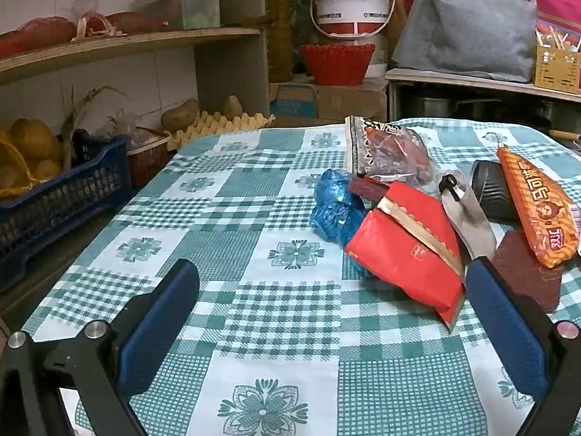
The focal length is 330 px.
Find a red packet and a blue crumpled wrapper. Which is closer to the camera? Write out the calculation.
Red packet: at (407, 251), depth ≈ 20.5 cm
Blue crumpled wrapper: at (333, 204), depth ≈ 29.0 cm
Depths: 20.5 < 29.0
Closer to the camera: red packet
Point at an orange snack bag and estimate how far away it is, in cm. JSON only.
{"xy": [536, 204], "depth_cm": 24.4}
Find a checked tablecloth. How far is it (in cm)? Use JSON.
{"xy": [245, 310], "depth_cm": 21.4}
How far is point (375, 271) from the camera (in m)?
0.202
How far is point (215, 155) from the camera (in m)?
0.516
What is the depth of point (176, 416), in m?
0.128
